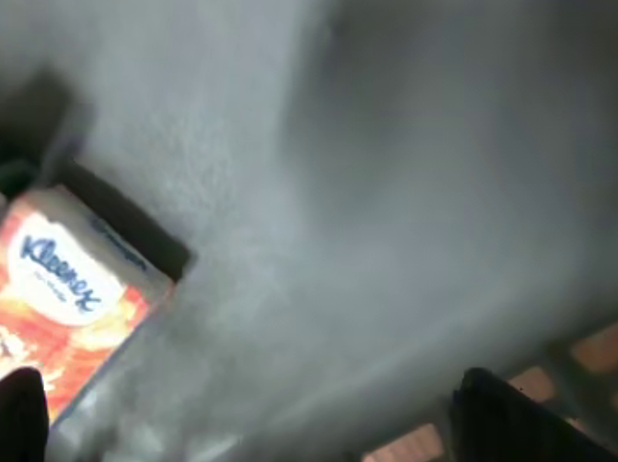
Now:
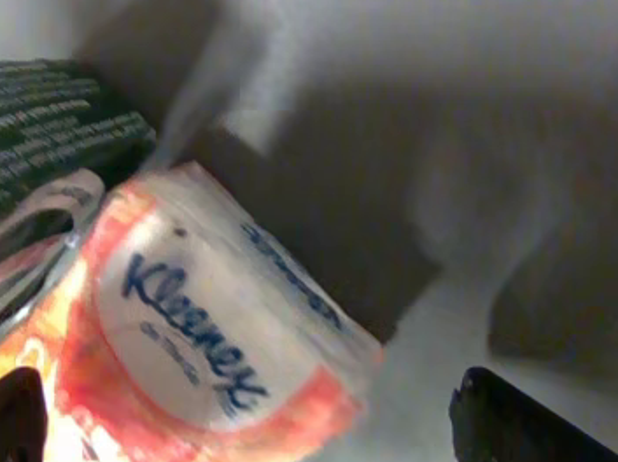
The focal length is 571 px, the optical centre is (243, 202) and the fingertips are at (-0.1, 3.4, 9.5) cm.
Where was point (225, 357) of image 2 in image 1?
[79, 285]
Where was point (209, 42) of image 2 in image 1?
[64, 115]
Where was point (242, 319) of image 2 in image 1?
[87, 264]
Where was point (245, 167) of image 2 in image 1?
[88, 184]
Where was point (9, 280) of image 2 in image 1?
out of view
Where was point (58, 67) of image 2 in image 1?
out of view
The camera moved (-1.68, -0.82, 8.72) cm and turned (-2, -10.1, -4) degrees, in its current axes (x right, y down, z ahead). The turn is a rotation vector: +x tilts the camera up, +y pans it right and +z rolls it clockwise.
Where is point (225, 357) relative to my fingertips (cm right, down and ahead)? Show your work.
Match in image 1: (79, 285)
Lens distortion: small
With the camera's turn undone = (79, 285) rotated by (2, 10.1, 4) degrees = (180, 254)
Shift in y = 254 − 357 = -103 px
Pixels from centre = 254 − 202 = 52 px
Depth = (focal length × move down − pixels from centre × move ahead) / shift = (571 × (-0.82) − 52 × 8.72) / (-103) = (-468.22 − 453.44) / (-103) = -921.66 / (-103) = 8.9 cm
Right of the camera = (x − centre x) × depth / focal length = (225 − 243) × 8.9 / 571 = -0.3 cm
Down from the camera = (y − centre y) × depth / focal length = (357 − 202) × 8.9 / 571 = 2.4 cm
Offset = (right, down, depth) − fingertips = (-0.3, 2.4, 8.9) − (-0.1, 3.4, 9.5) = (-0.2, -1.0, -0.6) cm
If I closed now, would that point be between the fingertips? maybe
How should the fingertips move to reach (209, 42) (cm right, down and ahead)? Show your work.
Match in image 1: (64, 115)
Lens distortion: small
With the camera's turn undone = (64, 115) rotated by (2, 10.1, 4) degrees = (176, 90)
Shift in y = 90 − 42 = 48 px
Pixels from centre = 90 − 202 = -112 px
Depth = (focal length × move down − pixels from centre × move ahead) / shift = (571 × (-0.82) − (-112) × 8.72) / 48 = (-468.22 − (-976.64)) / 48 = 508.42 / 48 = 10.6 cm
Right of the camera = (x − centre x) × depth / focal length = (209 − 243) × 10.6 / 571 = -0.6 cm
Down from the camera = (y − centre y) × depth / focal length = (42 − 202) × 10.6 / 571 = -3.0 cm
Offset = (right, down, depth) − fingertips = (-0.6, -3.0, 10.6) − (-0.1, 3.4, 9.5) = (-0.5, -6.4, 1.1) cm
If I closed now, would that point be between the fingertips? no
